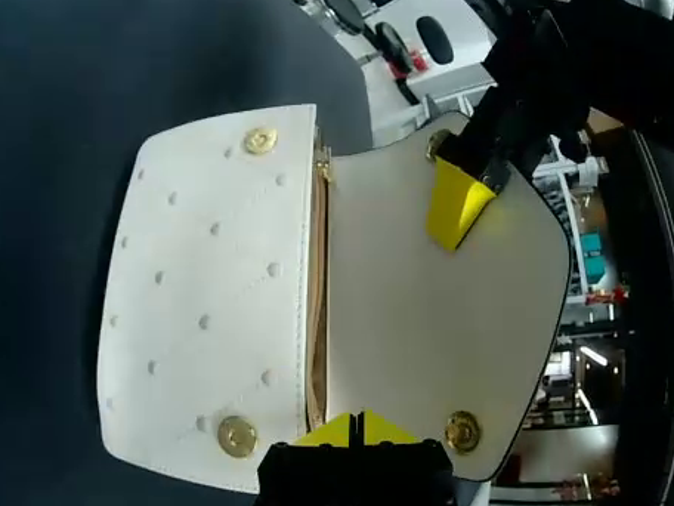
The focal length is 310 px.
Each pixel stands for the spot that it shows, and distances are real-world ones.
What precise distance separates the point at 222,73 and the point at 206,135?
0.628 ft

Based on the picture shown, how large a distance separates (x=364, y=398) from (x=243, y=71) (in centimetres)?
37.6

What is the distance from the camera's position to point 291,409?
12.2 centimetres

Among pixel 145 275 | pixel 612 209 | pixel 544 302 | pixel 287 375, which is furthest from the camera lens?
pixel 612 209

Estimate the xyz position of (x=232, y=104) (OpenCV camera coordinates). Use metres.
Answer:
(-0.117, -0.169, 0.311)

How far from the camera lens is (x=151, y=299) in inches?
5.83

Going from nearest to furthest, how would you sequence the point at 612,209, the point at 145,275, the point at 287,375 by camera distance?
1. the point at 287,375
2. the point at 145,275
3. the point at 612,209

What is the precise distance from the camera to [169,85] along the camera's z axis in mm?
246

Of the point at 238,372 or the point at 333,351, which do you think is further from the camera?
the point at 333,351

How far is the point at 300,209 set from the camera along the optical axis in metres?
0.15

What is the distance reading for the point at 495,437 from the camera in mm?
102

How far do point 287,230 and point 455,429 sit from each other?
0.402 feet

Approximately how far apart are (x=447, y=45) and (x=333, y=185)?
169.9 centimetres

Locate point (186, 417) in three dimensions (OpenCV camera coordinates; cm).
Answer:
(-7.5, 7.8, 12.5)

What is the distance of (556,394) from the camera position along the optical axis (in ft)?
10.73

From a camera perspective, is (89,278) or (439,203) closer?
(439,203)

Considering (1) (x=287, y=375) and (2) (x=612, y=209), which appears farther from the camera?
(2) (x=612, y=209)

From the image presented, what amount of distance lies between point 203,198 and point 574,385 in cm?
473.5

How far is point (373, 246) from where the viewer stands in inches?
6.87

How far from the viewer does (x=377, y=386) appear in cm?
14.9

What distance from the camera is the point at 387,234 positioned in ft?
0.56

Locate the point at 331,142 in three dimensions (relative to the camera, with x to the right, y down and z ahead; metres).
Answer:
(-0.009, -0.170, 0.462)

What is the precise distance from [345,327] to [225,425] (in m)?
0.08
